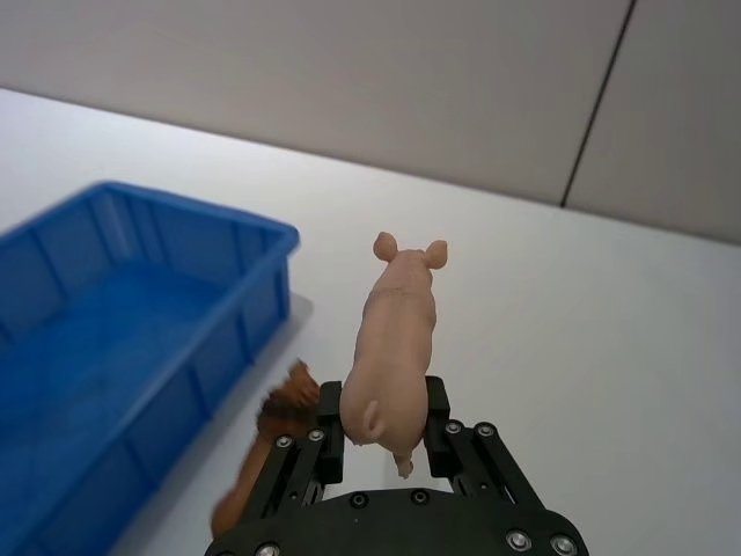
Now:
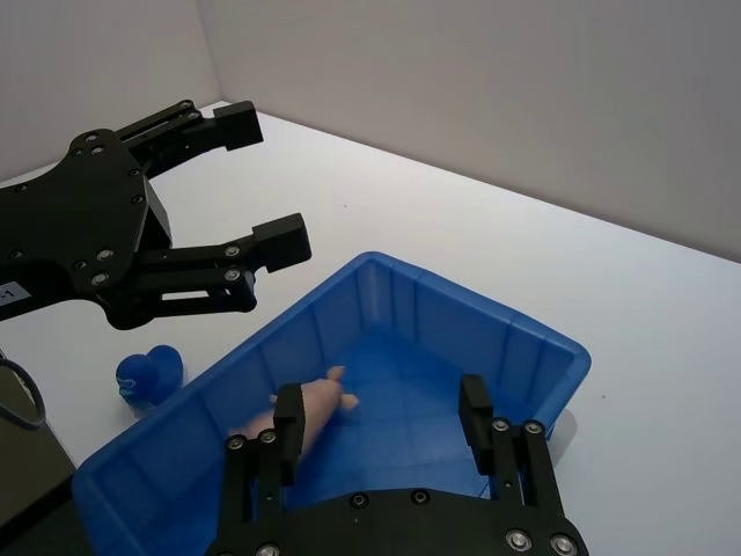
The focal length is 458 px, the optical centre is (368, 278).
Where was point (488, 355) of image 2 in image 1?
[227, 258]
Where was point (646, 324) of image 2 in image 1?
[374, 228]
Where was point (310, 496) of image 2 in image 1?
[51, 414]
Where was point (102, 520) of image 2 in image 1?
out of view
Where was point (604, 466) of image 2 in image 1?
[334, 330]
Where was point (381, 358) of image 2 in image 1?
[133, 287]
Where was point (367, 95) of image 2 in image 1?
[117, 63]
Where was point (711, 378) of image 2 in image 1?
hidden
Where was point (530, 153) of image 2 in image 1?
[278, 107]
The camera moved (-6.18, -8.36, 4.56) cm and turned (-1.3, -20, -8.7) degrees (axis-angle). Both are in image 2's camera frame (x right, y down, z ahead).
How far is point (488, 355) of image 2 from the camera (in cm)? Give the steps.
In image 1: (227, 258)
Lens distortion: small
With the camera's turn undone = (227, 258) rotated by (1.3, 20, 8.7) degrees = (396, 240)
Parallax in y = 240 − 355 = -115 px
Pixels from centre = 240 − 278 = -38 px
Depth = (focal length × move down − pixels from centre × move ahead) ÷ parallax = (458 × (-8.36) − (-38) × 4.56) ÷ (-115) = (-3828.88 − (-173.28)) ÷ (-115) = -3655.6 ÷ (-115) = 31.8 cm
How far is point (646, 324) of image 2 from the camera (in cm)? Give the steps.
In image 1: (374, 228)
Lens distortion: small
With the camera's turn undone = (374, 228) rotated by (1.3, 20, 8.7) degrees = (550, 228)
Parallax in x = 550 − 646 = -96 px
Pixels from centre = 550 − 368 = 182 px
Depth = (focal length × move right − pixels from centre × move ahead) ÷ parallax = (458 × (-6.18) − 182 × 4.56) ÷ (-96) = (-2830.44 − 829.92) ÷ (-96) = -3660.36 ÷ (-96) = 38.1 cm
